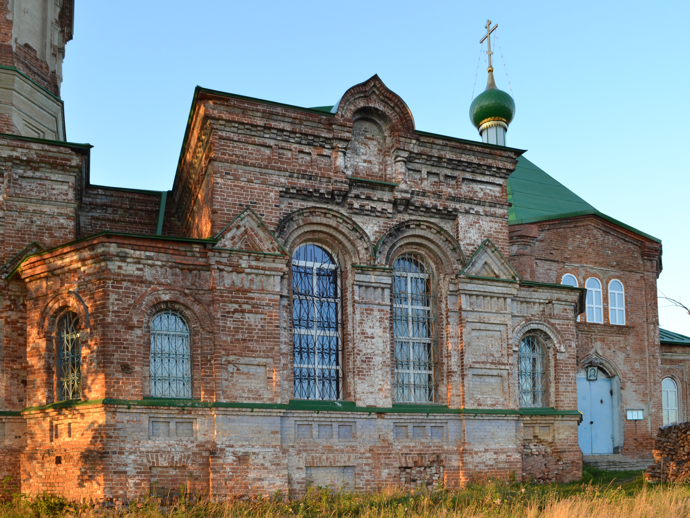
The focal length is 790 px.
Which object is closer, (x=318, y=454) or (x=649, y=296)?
(x=318, y=454)

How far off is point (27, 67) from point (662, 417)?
17.2 metres

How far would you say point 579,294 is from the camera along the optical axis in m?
16.7

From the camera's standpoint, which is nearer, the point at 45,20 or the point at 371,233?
the point at 371,233

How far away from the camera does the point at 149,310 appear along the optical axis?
40.4 feet

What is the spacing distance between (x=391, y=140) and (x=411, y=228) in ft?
5.61

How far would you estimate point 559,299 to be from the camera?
52.9ft

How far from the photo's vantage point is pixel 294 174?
13.9 metres

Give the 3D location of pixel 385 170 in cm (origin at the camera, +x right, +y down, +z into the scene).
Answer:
(75, -166, 1487)

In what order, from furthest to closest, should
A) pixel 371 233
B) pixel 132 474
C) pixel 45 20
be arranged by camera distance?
pixel 45 20
pixel 371 233
pixel 132 474

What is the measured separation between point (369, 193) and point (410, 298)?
2101 millimetres

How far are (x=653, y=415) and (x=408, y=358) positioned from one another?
8862mm

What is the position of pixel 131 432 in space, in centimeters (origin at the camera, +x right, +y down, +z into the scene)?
(-316, 258, 1180)

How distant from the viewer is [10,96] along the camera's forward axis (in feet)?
53.5

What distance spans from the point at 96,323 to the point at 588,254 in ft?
41.7

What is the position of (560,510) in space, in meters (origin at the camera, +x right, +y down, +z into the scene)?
(2.78, 3.25, 10.25)

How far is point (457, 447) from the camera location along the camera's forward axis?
46.9 ft

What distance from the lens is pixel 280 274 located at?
13.2 metres

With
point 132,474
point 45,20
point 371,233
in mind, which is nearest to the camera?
point 132,474

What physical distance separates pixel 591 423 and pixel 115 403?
1216 cm

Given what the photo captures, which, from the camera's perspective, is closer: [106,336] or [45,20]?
[106,336]

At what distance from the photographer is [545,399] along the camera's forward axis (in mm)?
15878

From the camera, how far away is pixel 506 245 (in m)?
15.5
